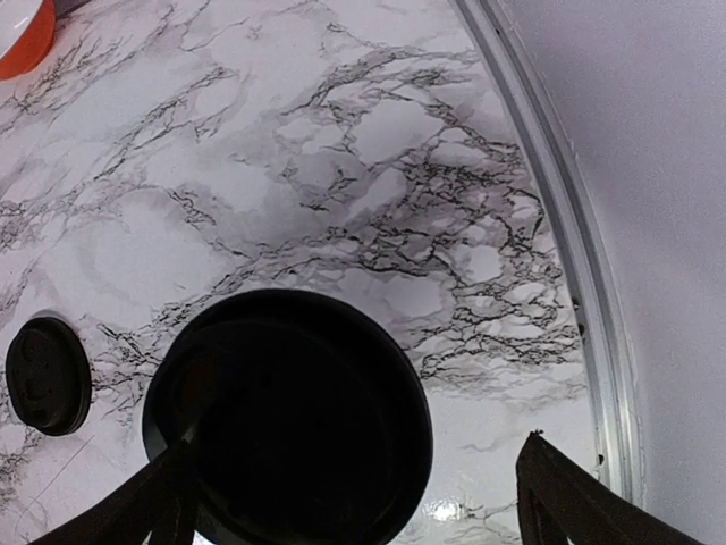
[request] In which lateral direction, left or right, does the marble @ <202, 152> sit relative to the gripper?
[reply] From what I can see, left.
[request] Tell me the distance from the camera to the marble @ <202, 152>. In m, please.
[reply] Maybe 0.238 meters.
